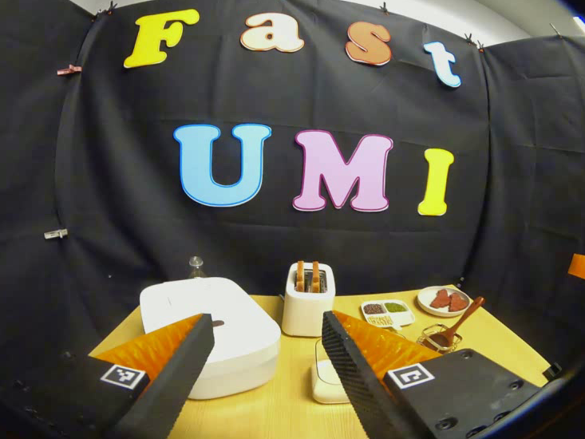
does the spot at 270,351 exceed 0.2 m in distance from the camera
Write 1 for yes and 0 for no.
1
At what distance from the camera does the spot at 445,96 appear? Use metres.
Approximately 0.829 m
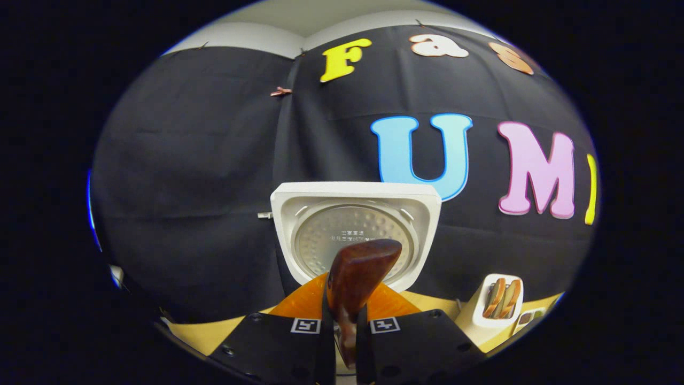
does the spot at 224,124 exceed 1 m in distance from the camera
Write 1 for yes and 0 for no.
0
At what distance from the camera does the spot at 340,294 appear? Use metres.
Approximately 0.073 m
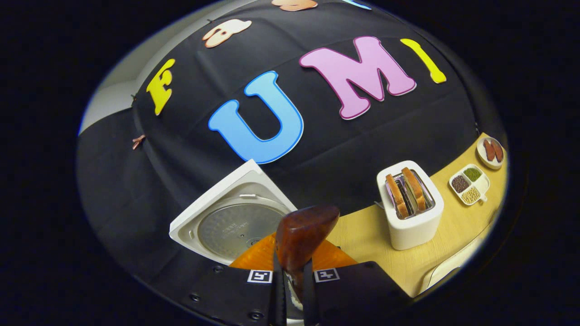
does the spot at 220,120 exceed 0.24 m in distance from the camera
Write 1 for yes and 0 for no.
1
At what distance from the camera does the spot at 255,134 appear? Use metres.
Approximately 0.479 m
